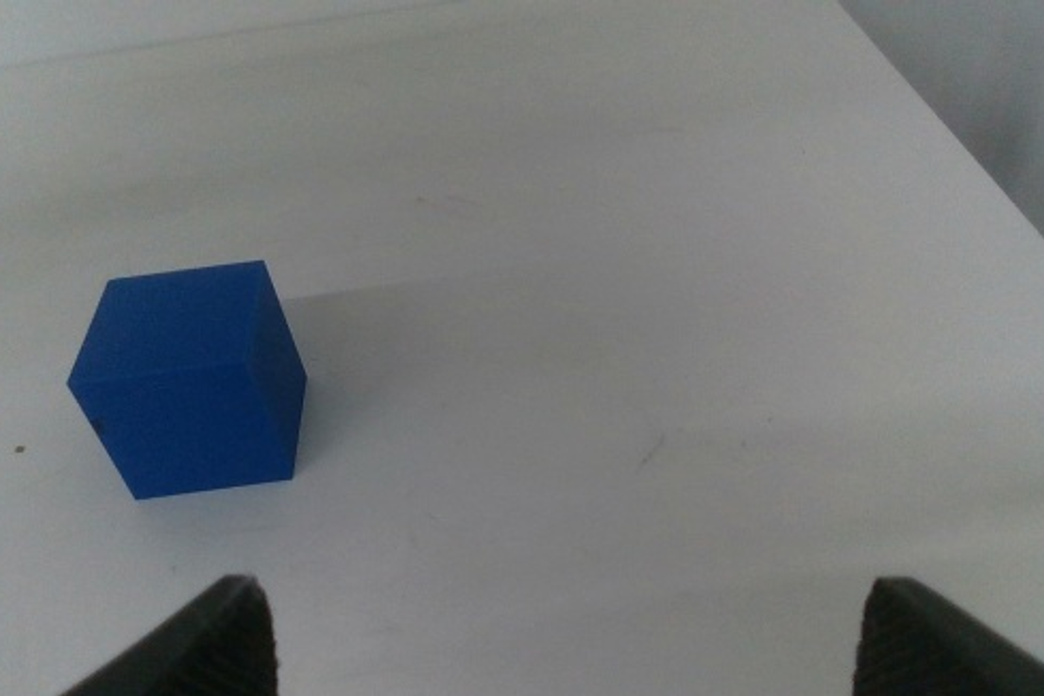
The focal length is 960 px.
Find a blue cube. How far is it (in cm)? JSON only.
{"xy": [186, 378], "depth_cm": 27.6}
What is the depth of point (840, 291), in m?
0.353
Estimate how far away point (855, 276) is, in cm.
35.9
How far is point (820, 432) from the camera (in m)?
0.302
